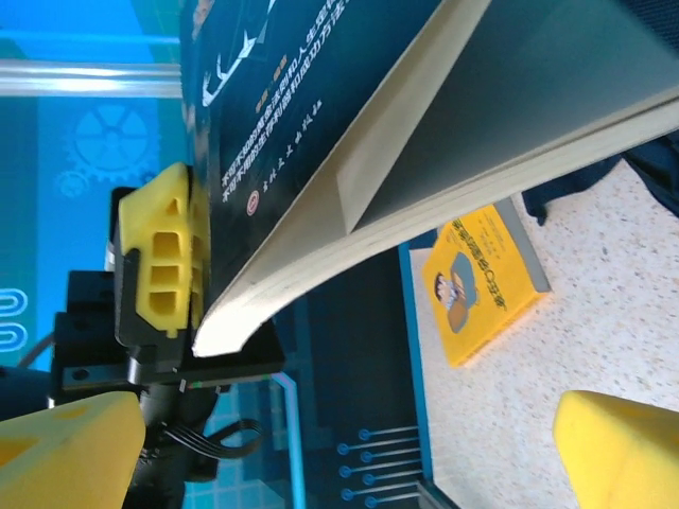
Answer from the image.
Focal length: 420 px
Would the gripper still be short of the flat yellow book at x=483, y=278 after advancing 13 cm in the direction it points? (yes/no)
yes
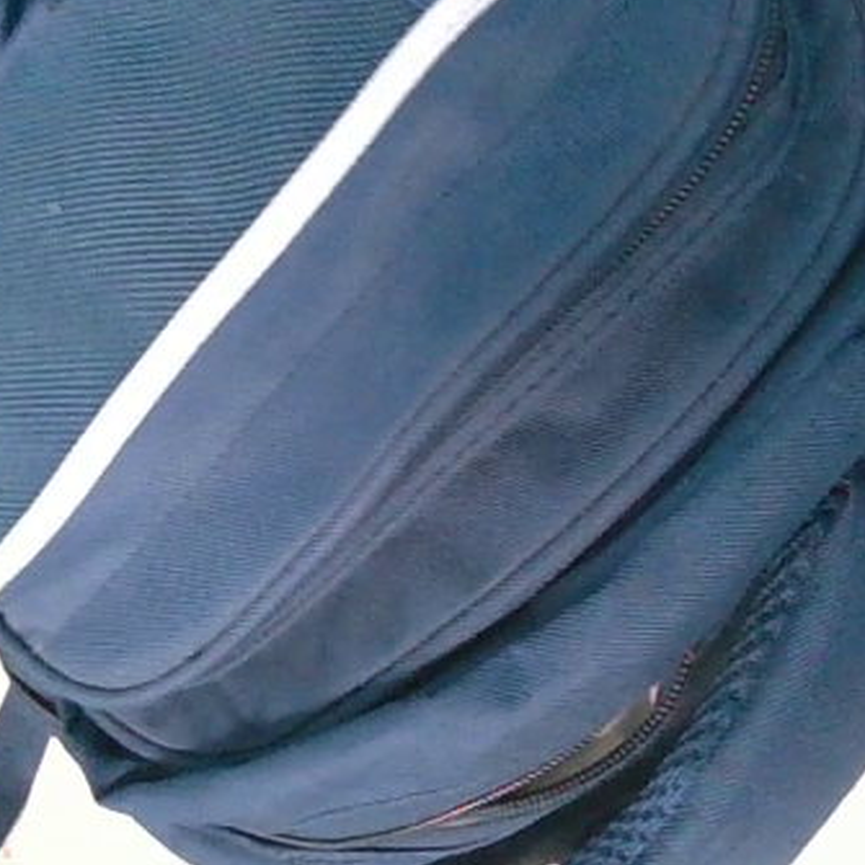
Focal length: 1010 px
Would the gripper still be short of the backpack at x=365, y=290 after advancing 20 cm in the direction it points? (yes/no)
no
